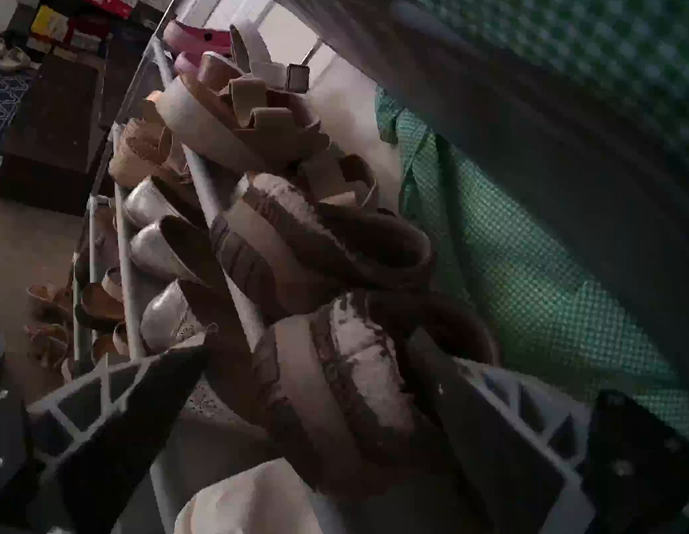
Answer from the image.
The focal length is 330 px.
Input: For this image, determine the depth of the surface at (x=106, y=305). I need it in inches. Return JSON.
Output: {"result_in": 16.2}
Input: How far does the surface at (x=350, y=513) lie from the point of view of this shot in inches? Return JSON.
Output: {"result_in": 4.9}
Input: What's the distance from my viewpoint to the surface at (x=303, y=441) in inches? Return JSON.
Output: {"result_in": 4.1}
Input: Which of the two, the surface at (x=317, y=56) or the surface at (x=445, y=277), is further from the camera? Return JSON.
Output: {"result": "surface at (x=317, y=56)"}
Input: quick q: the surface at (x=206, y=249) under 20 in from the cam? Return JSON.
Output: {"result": true}
